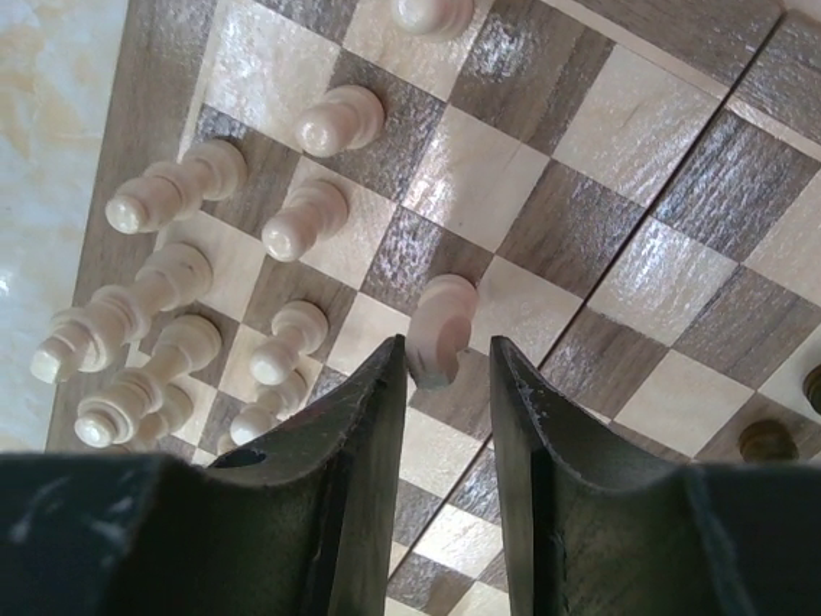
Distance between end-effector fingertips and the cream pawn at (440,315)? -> 0.013m
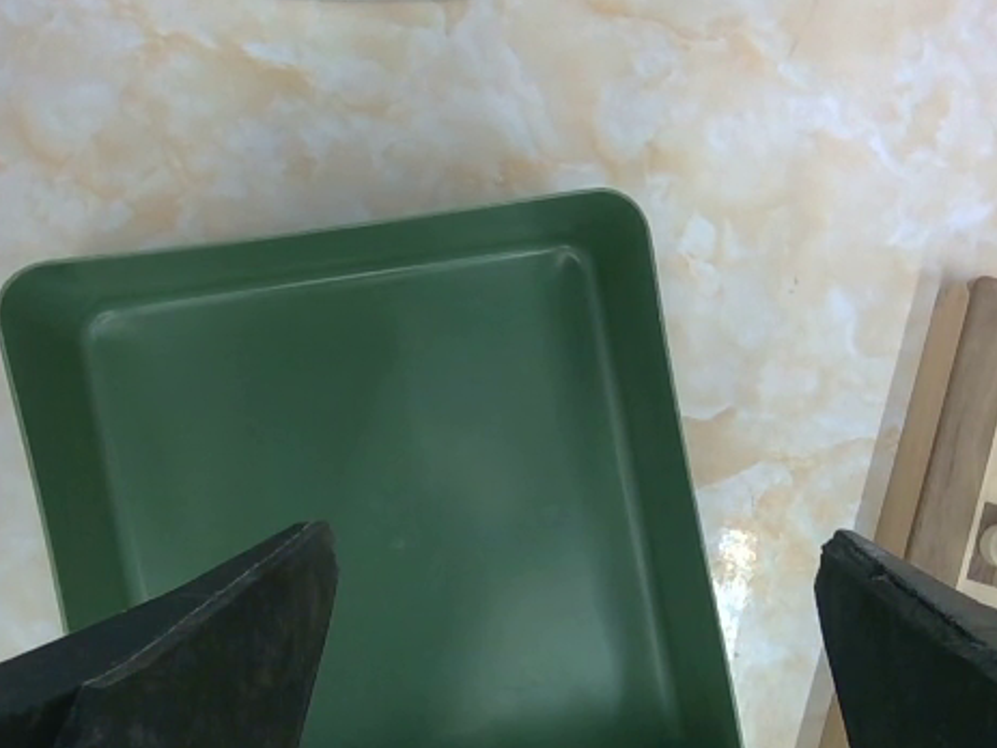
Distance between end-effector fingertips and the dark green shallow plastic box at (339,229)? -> 0.138m
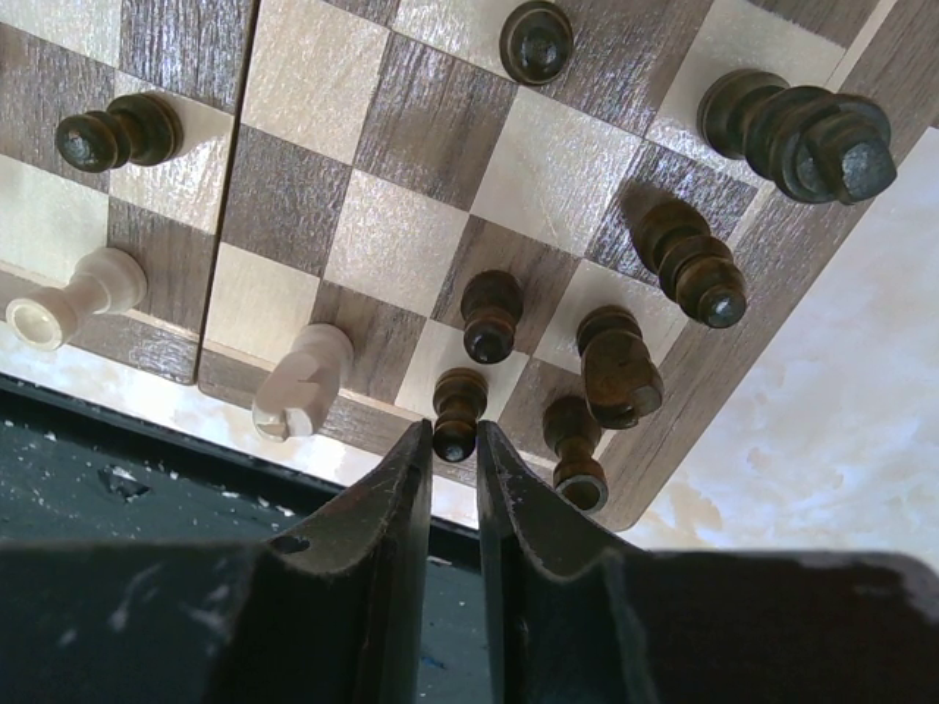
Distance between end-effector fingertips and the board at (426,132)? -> 0.074m
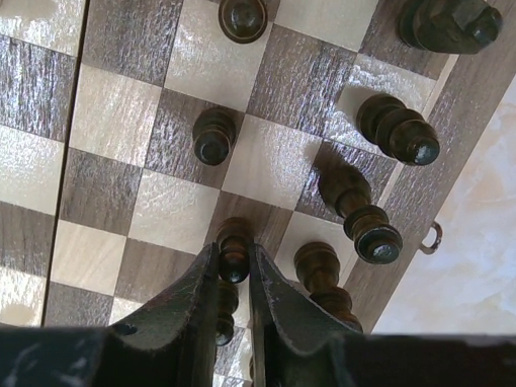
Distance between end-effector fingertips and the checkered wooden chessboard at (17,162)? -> 0.088m
